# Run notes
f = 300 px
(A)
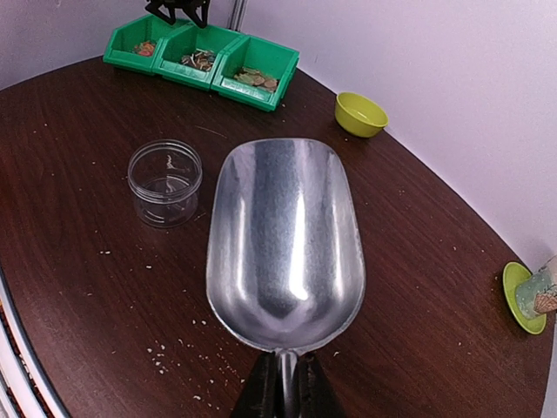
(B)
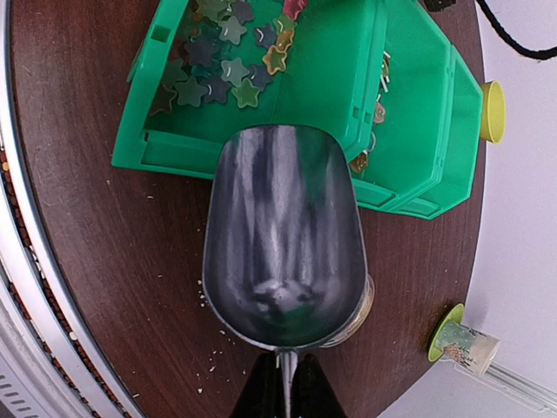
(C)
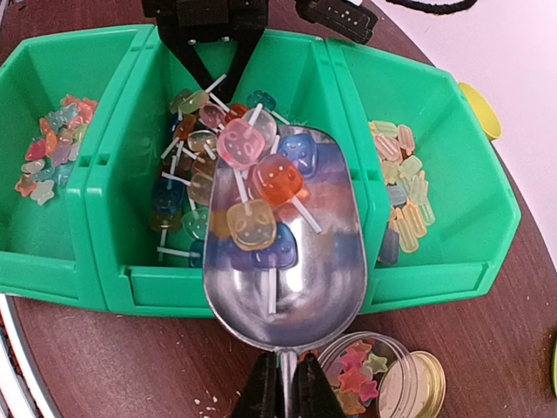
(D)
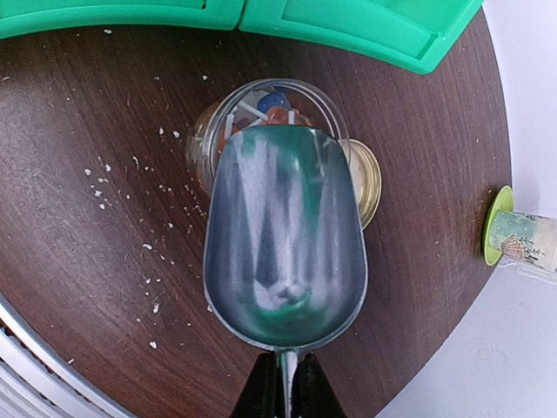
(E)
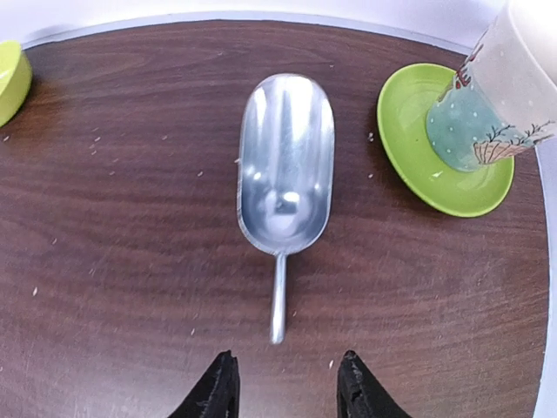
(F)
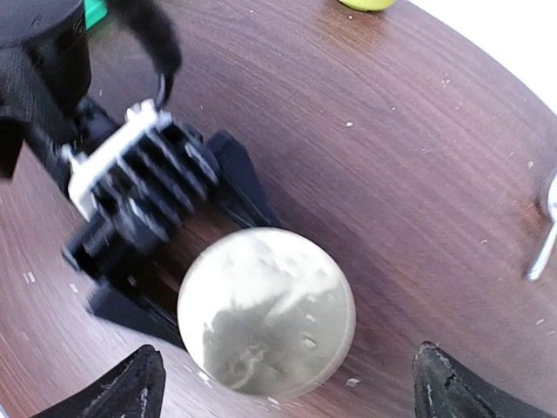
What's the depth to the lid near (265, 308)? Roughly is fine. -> approximately 0.13 m
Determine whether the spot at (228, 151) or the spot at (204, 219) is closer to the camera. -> the spot at (228, 151)
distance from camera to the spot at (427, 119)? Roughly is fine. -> approximately 0.26 m
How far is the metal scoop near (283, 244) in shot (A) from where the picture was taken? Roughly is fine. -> approximately 0.13 m
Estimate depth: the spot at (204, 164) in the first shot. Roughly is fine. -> approximately 0.40 m
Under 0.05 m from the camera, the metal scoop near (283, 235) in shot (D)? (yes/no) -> no
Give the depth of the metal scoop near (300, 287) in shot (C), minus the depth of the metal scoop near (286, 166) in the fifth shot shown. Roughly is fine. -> -0.09 m
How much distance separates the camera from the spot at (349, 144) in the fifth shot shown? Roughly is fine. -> approximately 0.24 m
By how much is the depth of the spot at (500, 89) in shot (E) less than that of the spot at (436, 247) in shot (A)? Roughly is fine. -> 0.30 m
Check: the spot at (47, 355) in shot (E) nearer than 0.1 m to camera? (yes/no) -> no
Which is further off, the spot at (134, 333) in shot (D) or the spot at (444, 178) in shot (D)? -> the spot at (444, 178) in shot (D)
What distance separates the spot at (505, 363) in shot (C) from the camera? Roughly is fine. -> approximately 0.28 m
